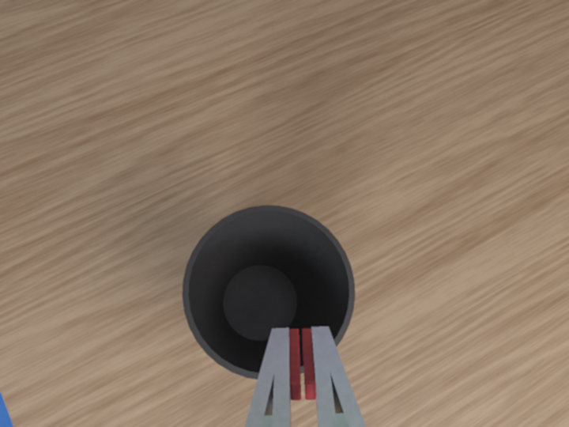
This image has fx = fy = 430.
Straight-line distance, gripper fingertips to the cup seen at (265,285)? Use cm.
Close to 20.9 cm.
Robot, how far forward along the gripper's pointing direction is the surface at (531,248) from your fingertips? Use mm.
Around 213 mm to go.
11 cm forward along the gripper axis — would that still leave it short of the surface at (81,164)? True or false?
True.
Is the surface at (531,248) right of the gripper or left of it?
The answer is right.
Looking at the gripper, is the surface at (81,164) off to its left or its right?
Confirmed: left.
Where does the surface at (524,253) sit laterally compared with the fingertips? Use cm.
For the surface at (524,253): 19.0 cm to the right.
